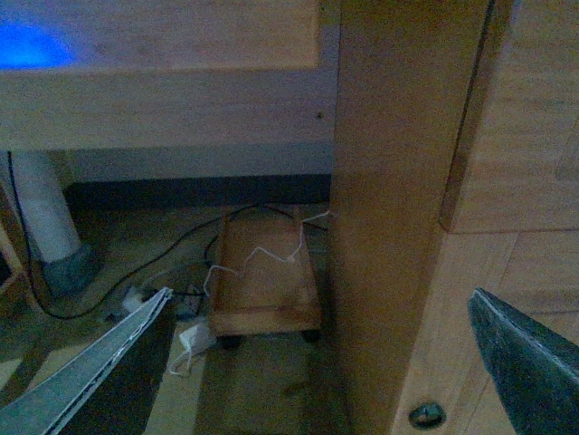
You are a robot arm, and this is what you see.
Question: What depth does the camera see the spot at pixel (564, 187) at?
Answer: 28.4 cm

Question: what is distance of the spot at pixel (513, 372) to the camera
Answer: 8.4 cm

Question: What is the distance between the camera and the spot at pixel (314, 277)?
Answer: 88.3 cm

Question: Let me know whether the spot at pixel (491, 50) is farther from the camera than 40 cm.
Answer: Nope

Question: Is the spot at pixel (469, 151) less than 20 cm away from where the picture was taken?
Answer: Nope

